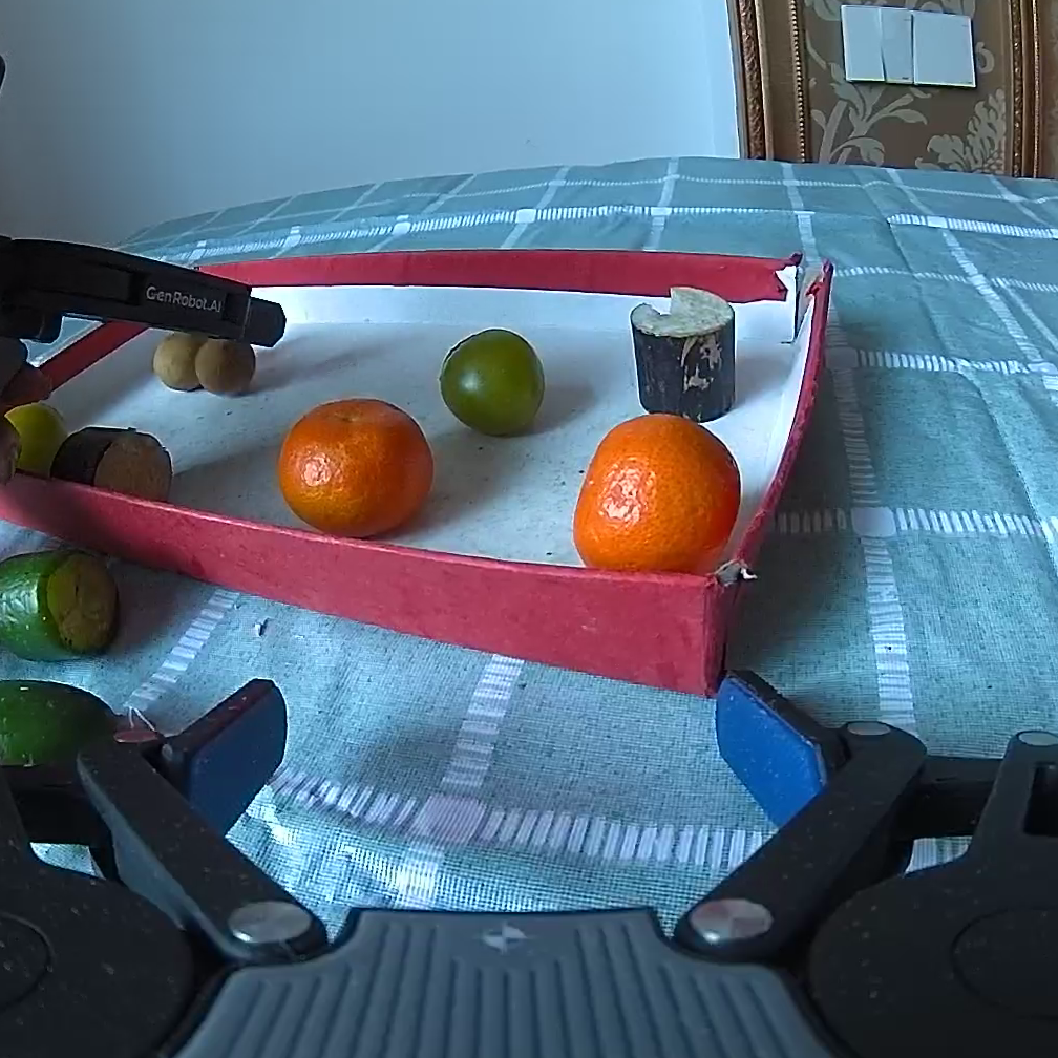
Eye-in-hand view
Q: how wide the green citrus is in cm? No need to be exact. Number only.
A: 3
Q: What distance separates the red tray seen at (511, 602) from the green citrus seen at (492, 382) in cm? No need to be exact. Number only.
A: 11
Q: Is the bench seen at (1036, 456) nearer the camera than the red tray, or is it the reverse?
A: red tray
